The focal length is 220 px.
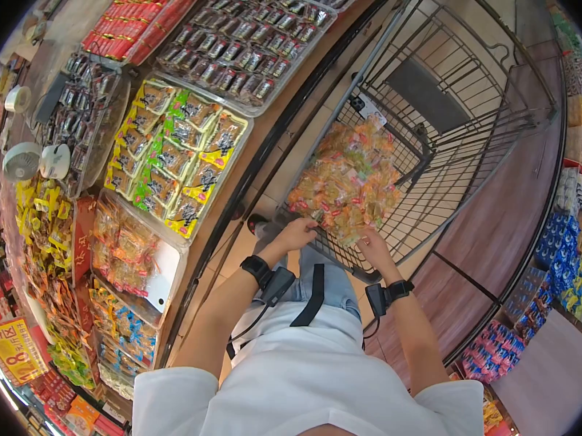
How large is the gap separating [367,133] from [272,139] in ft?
1.305

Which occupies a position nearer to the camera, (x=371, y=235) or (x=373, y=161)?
(x=371, y=235)

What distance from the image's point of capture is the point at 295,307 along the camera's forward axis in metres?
0.389

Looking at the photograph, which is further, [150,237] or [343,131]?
[343,131]

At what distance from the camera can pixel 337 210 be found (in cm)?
71.9

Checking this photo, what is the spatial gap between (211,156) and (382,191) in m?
0.589

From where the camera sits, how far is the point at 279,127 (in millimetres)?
508

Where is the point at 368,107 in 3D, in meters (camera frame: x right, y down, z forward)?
(0.281, -0.407, 0.711)

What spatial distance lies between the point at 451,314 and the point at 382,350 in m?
0.502

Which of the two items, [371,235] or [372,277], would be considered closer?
[371,235]

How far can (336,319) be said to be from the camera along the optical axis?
0.382m

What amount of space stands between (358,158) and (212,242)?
0.550 m

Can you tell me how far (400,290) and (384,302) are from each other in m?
0.042

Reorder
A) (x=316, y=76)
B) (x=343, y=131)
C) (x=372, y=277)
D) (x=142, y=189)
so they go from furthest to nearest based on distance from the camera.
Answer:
(x=343, y=131)
(x=372, y=277)
(x=316, y=76)
(x=142, y=189)

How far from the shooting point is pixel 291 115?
51.0 cm

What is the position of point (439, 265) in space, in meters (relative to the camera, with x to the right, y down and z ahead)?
(0.880, 0.279, 1.097)

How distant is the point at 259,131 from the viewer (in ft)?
1.649

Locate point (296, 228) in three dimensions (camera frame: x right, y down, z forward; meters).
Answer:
(0.012, 0.021, 0.464)

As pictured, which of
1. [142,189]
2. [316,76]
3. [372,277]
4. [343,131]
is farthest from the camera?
[343,131]

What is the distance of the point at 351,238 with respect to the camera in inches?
29.58

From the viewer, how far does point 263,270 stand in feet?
1.259

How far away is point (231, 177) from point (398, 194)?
0.610 meters

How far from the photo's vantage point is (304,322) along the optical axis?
35.6 centimetres
